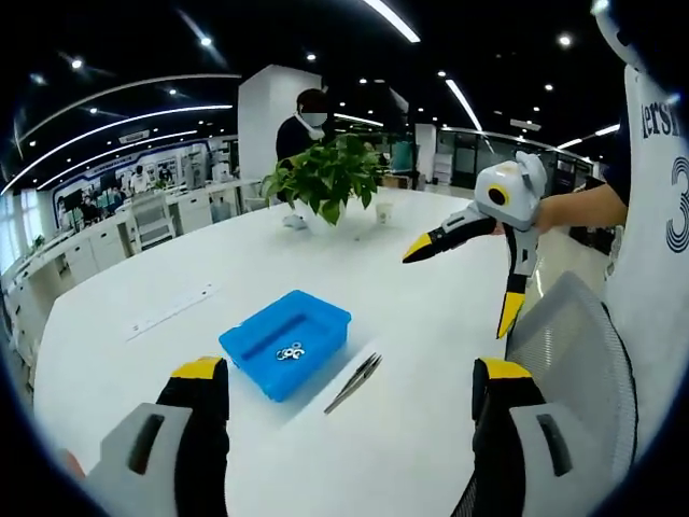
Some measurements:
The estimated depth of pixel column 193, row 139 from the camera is 3942 millimetres.
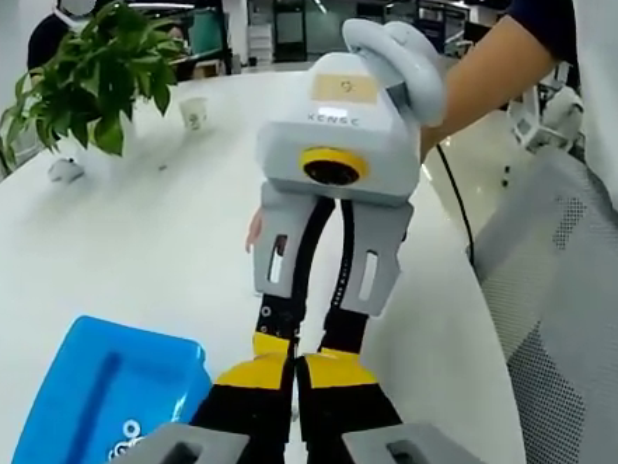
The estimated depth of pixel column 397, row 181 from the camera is 122 millimetres.
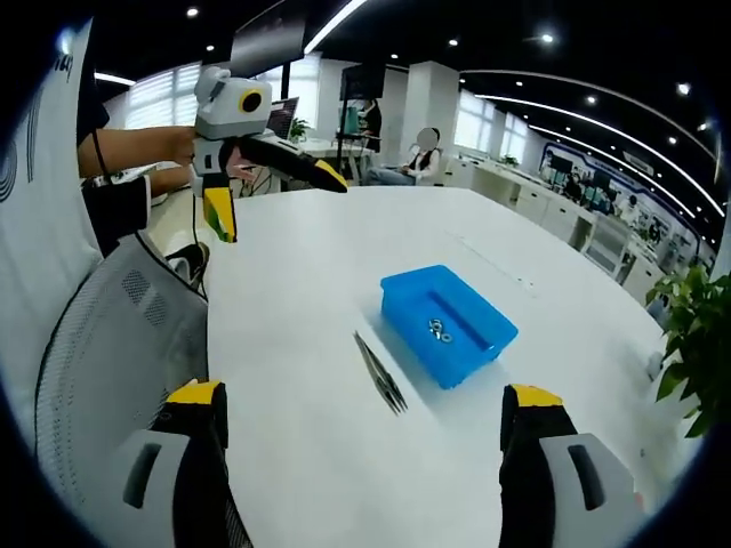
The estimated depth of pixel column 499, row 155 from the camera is 4919 millimetres.
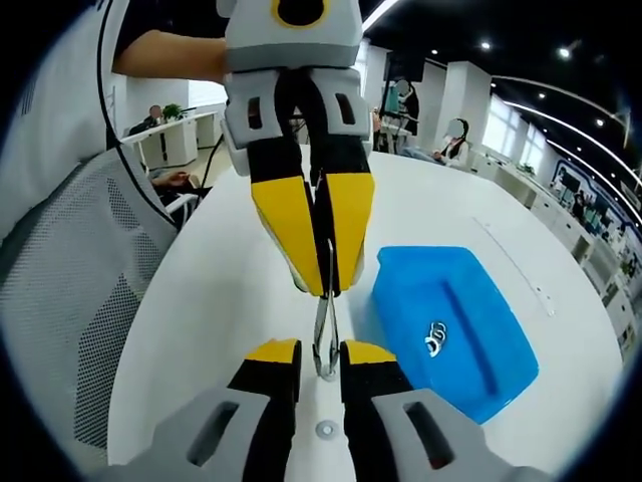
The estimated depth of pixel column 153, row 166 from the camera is 2557 millimetres.
